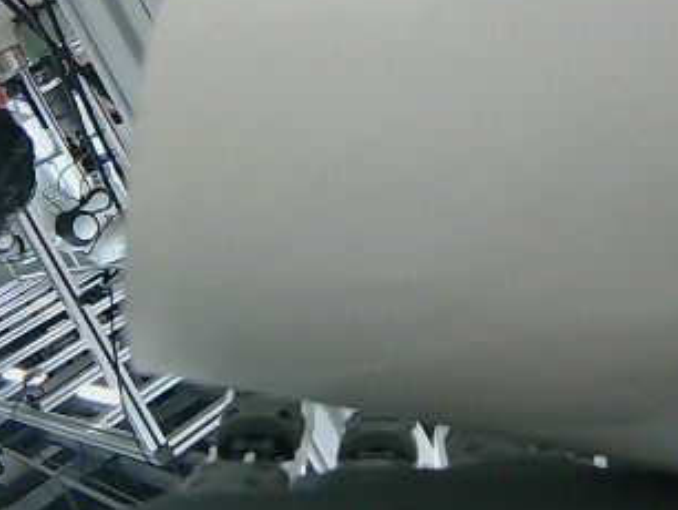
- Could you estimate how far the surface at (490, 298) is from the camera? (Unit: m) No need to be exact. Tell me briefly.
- From where the picture was taken, the surface at (490, 298) is about 0.11 m away.
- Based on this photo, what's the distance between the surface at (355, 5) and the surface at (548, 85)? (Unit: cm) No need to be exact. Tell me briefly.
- The Euclidean distance from the surface at (355, 5) to the surface at (548, 85) measures 3 cm.
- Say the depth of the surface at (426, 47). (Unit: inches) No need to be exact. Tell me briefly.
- The camera sees the surface at (426, 47) at a depth of 5 in.
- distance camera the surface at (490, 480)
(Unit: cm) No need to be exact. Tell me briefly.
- The surface at (490, 480) is at a depth of 11 cm.
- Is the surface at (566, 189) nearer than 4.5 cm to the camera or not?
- no
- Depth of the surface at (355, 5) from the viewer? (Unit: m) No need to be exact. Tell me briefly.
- Relative to the camera, the surface at (355, 5) sits at a depth of 0.12 m.
